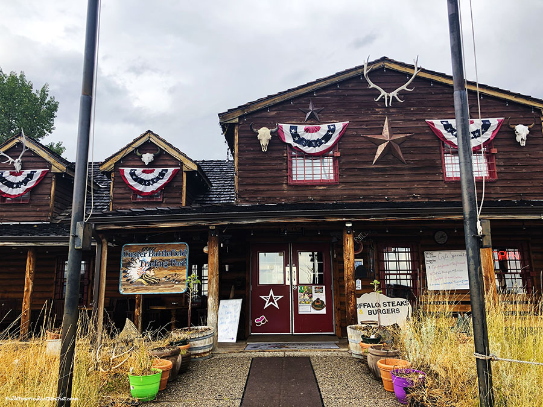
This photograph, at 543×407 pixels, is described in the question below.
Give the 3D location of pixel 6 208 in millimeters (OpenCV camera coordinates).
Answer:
(-8744, 179, 11969)

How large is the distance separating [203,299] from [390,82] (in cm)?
868

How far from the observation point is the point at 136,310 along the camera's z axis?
10070 millimetres

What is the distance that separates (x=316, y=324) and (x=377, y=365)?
434 centimetres

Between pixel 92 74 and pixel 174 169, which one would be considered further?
pixel 174 169

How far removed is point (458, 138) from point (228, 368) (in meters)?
5.39

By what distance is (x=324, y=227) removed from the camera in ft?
32.0

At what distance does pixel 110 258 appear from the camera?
11.6 meters

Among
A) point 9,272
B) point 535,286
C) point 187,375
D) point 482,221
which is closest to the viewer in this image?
point 482,221

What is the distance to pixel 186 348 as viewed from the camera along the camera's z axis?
22.9ft

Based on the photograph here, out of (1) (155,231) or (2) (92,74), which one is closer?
(2) (92,74)

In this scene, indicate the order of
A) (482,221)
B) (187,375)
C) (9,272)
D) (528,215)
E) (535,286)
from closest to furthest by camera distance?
(482,221)
(187,375)
(528,215)
(535,286)
(9,272)

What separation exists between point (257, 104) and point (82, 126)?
23.0 ft

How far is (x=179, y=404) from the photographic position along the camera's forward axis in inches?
197

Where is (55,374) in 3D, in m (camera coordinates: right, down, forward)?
(-2.57, 2.03, 4.31)

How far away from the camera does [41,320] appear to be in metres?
11.2

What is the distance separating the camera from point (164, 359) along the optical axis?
585cm

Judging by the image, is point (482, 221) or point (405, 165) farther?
point (405, 165)

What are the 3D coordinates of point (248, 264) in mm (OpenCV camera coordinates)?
(-647, 1697, 10086)

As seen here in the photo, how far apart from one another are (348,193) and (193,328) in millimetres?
5428

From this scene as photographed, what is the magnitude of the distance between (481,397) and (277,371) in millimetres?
3516

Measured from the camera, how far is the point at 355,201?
33.3 ft

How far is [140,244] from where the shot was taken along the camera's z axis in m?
8.65
